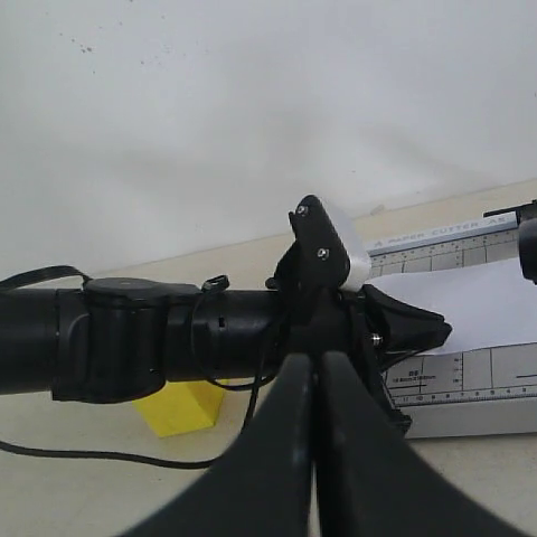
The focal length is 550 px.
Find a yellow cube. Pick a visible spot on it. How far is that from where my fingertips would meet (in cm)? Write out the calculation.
Where the fingertips would meet: pixel (315, 391), depth ≈ 12.0 cm
Yellow cube: pixel (184, 407), depth ≈ 49.6 cm
Ahead = object depth - fingertip depth = 49.6 - 12.0 = 37.6 cm
Right of the fingertips ≈ -12.0 cm
Down from the fingertips ≈ 11.4 cm
Total distance = √(ahead² + right² + down²) = √(37.6² + (-12.0)² + 11.4²) = 41.1 cm
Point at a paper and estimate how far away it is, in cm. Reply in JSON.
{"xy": [495, 308], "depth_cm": 43.3}
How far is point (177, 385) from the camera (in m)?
0.480
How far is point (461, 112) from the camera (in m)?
0.627
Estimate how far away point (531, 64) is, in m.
0.579
